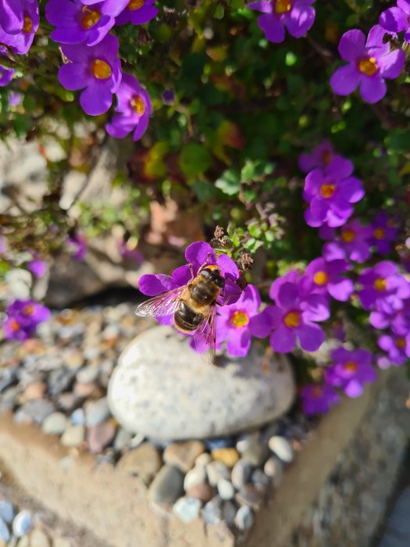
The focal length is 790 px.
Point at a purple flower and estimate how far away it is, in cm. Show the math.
Position in the image: (184, 276)
Opposite edges: (139, 287), (237, 266)
Span in pixels = √((237 − 139)² + (287 − 266)²) = 100 px
Physical span ≈ 1.8 cm
Depth = focal length × physical span / span in pixels = 790 × 1.8 / 100 = 14.2 cm
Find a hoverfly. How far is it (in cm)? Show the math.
Position in the image: (191, 306)
Opposite edges: (174, 325), (222, 275)
Span in pixels = √((222 − 174)² + (325 − 275)²) = 69 px
Physical span ≈ 1.3 cm
Depth = focal length × physical span / span in pixels = 790 × 1.3 / 69 = 14.9 cm
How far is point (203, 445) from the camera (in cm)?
20.6
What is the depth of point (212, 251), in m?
0.141
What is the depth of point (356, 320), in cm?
20.9
